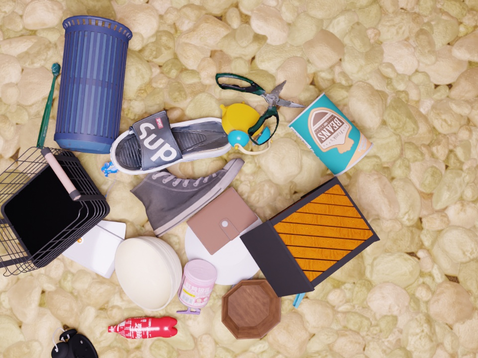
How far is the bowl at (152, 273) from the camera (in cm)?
91.1
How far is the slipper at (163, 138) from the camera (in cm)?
90.6
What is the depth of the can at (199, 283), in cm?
91.4
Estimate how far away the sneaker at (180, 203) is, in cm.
93.5
